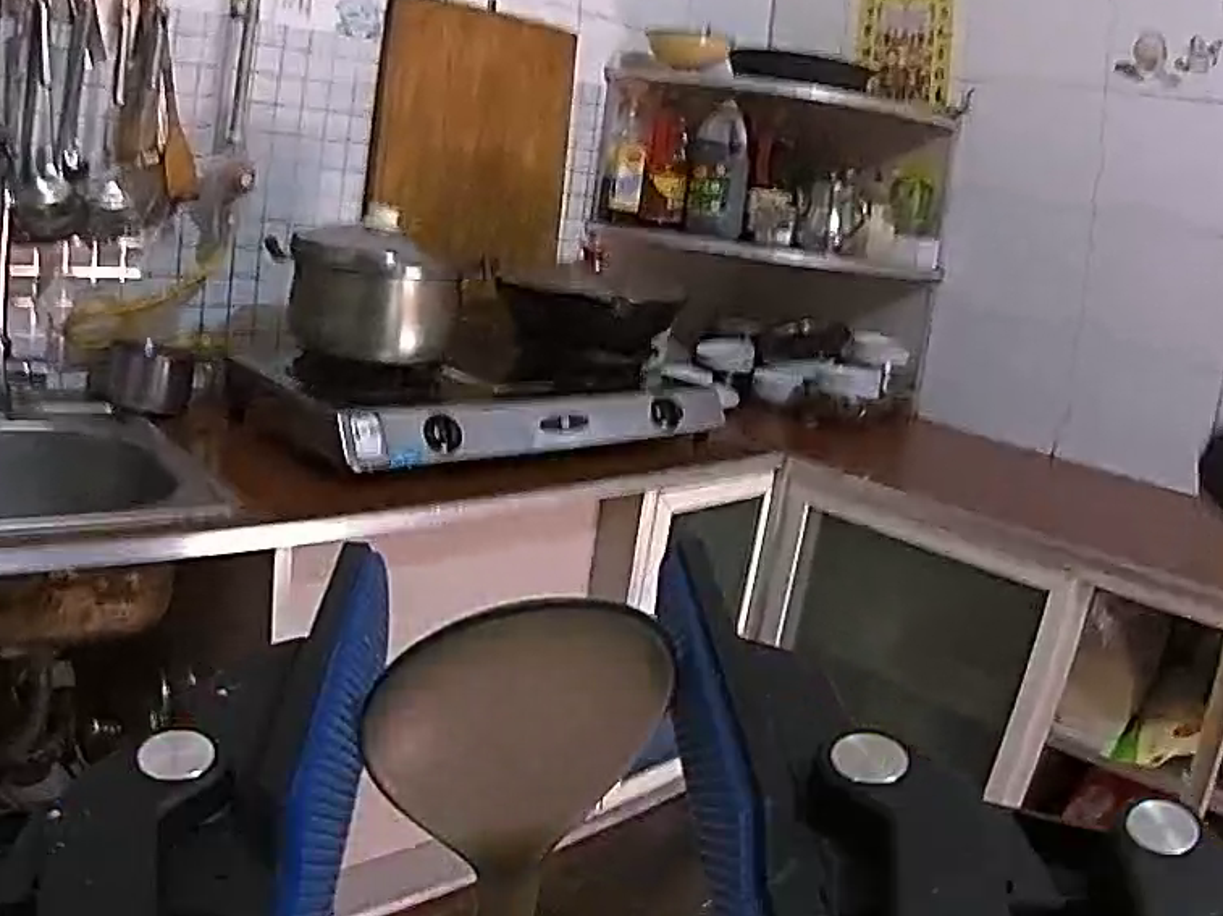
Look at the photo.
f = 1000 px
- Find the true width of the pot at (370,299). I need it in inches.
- 9.4 inches
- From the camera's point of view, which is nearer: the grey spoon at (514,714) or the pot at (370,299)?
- the grey spoon
